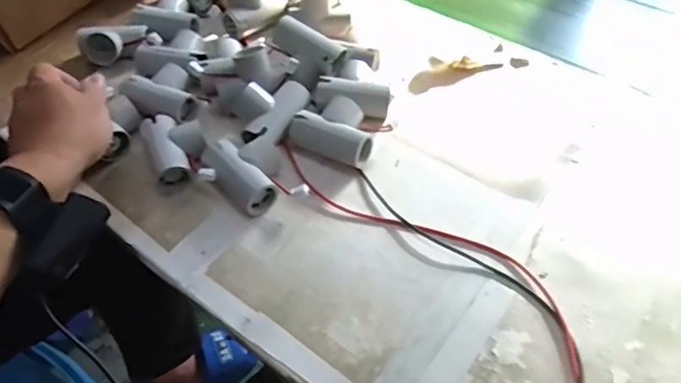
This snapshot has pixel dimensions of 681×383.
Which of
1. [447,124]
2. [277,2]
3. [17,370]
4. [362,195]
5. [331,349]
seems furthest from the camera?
[17,370]

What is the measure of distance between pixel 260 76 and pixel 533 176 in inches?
11.11

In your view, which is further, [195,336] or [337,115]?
[195,336]

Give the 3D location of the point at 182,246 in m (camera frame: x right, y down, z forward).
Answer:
(-0.135, 0.047, 0.451)

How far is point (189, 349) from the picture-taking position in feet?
3.433

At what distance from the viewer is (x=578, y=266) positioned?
42.2 centimetres

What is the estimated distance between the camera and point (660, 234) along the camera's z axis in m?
0.443

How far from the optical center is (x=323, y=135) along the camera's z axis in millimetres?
499

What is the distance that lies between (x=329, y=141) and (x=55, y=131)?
0.762ft

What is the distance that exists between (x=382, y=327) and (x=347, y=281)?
47 mm

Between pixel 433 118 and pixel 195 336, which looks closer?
pixel 433 118

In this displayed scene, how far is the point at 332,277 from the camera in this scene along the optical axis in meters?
0.424

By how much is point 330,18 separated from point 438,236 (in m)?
0.306

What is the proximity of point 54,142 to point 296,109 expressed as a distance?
0.211 metres

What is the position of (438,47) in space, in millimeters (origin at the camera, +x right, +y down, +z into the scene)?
(112, -165, 606)

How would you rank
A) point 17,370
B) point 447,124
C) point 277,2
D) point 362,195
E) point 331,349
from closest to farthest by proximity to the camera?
point 331,349 → point 362,195 → point 447,124 → point 277,2 → point 17,370

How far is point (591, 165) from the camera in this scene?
1.620 feet

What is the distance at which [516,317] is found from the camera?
39.6cm

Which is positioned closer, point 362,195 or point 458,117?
point 362,195

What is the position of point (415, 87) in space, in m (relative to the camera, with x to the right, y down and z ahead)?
(0.080, -0.112, 0.568)

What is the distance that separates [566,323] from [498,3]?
476 millimetres

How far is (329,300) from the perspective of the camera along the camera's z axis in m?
0.412

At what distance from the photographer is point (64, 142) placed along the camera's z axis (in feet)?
1.424
